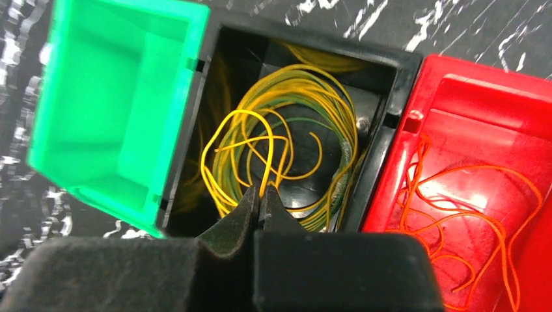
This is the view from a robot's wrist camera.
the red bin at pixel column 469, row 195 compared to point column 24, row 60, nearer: red bin at pixel column 469, row 195
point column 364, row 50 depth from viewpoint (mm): 141
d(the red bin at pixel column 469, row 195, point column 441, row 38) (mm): 113
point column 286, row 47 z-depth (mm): 168
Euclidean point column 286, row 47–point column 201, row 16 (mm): 53
